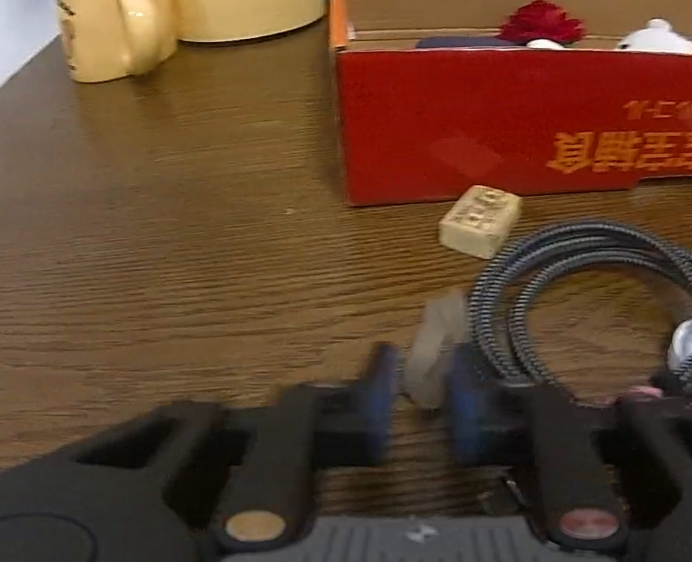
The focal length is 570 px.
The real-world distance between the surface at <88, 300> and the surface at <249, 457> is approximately 16.0 cm.
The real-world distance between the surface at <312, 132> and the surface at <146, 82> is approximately 16.3 cm.
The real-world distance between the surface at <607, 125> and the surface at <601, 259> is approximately 6.1 cm.
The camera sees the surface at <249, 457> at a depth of 8.1 cm.
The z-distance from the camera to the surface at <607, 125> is 21.1 cm.
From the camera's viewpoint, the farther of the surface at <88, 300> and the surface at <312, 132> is the surface at <312, 132>.
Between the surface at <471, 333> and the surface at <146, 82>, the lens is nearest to the surface at <471, 333>.
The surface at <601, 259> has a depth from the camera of 19.3 cm.
